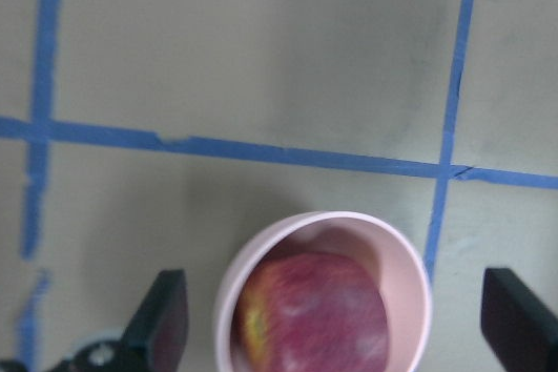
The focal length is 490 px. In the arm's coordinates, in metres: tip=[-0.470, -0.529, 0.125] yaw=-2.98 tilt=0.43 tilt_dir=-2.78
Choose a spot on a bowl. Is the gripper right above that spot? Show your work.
Bowl: pixel (357, 235)
Spot straight below the gripper: (228, 209)
Gap right in the image ≈ 0.066 m
Gap up in the image ≈ -0.016 m
Image right, in the arm's axes = (cos(yaw), sin(yaw)) = (cos(-2.98), sin(-2.98)) = (-0.987, -0.161)
Image up, in the arm's axes = (-sin(yaw), cos(yaw)) = (0.161, -0.987)
Move = gap right * image right + gap up * image up = 0.066 * (-0.987, -0.161) + (-0.016) * (0.161, -0.987) = (-0.068, 0.005) m
New position = tip + move = (-0.470, -0.529) + (-0.068, 0.005) = (-0.538, -0.524) m
Distance to move = sqrt((-0.068)^2 + 0.005^2) = 0.068 m
Lined up (within 0.02 m)? 0.068 >= 0.02, so no
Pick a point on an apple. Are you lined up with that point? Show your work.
Apple: pixel (311, 318)
Spot straight below the gripper: (228, 209)
Gap right in the image ≈ 0.021 m
Gap up in the image ≈ -0.043 m
Image right, in the arm's axes = (cos(yaw), sin(yaw)) = (cos(-2.98), sin(-2.98)) = (-0.987, -0.161)
Image up, in the arm's axes = (-sin(yaw), cos(yaw)) = (0.161, -0.987)
Move = gap right * image right + gap up * image up = 0.021 * (-0.987, -0.161) + (-0.043) * (0.161, -0.987) = (-0.028, 0.039) m
New position = tip + move = (-0.470, -0.529) + (-0.028, 0.039) = (-0.498, -0.490) m
Distance to move = sqrt((-0.028)^2 + 0.039^2) = 0.048 m
Lined up (within 0.02 m)? 0.048 >= 0.02, so no
